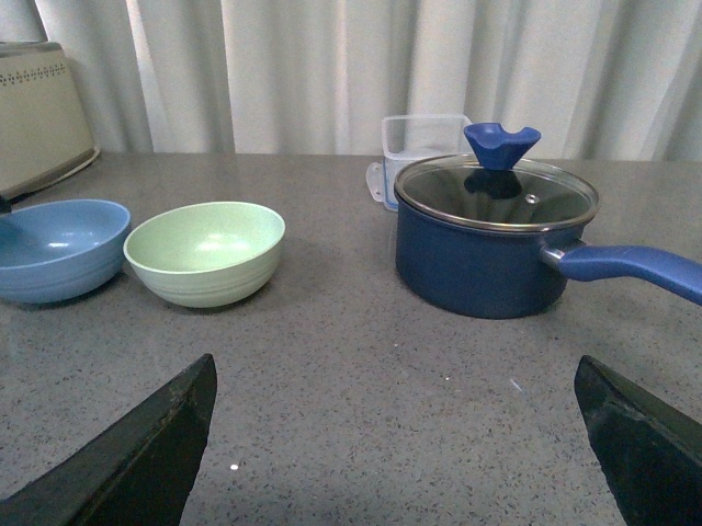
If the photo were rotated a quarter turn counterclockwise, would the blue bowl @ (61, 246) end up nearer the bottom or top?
bottom
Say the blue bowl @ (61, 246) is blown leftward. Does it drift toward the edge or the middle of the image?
the edge
